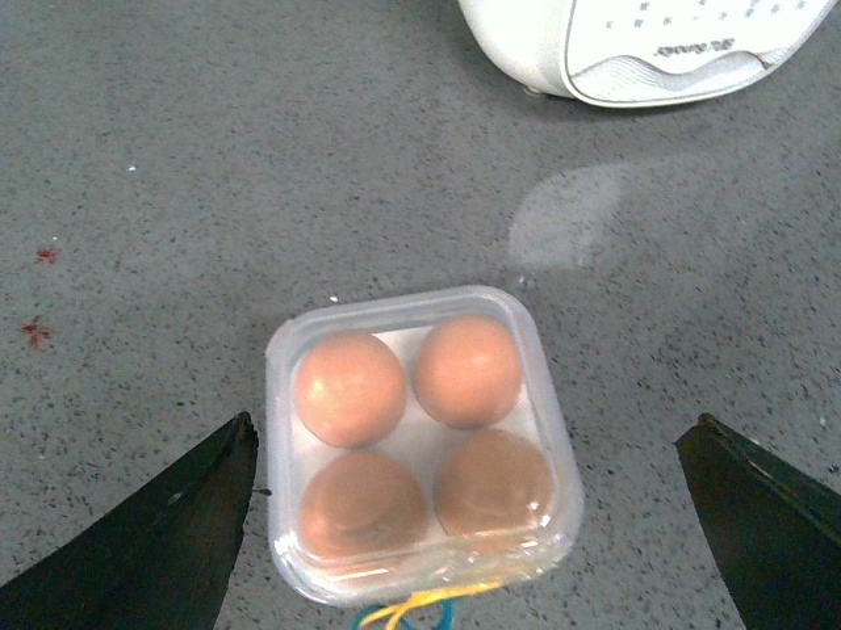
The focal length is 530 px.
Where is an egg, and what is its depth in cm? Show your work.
Position in the image: (351, 387)
Edge pixels: (350, 332), (350, 446)
Size in the image = 446 - 332 = 114 px
Real size: about 3.9 cm
Distance from the camera = focal length * real size / size in the image = 530 * 3.9 / 114 = 18.1 cm
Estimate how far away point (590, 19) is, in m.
0.258
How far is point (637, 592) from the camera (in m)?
0.202
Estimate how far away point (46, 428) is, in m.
0.229
